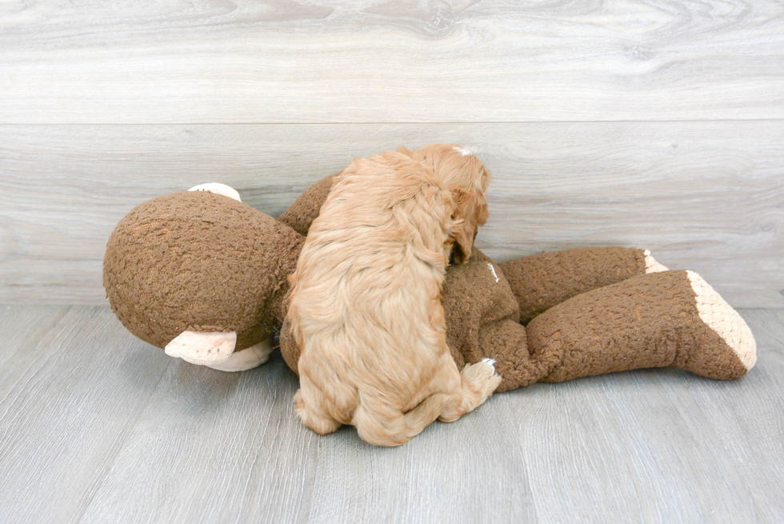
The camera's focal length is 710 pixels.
Tell me the distance from the camera to the cavapoo puppy at x=386, y=295. (in cm) Return JSON.
Answer: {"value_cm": 60.3}
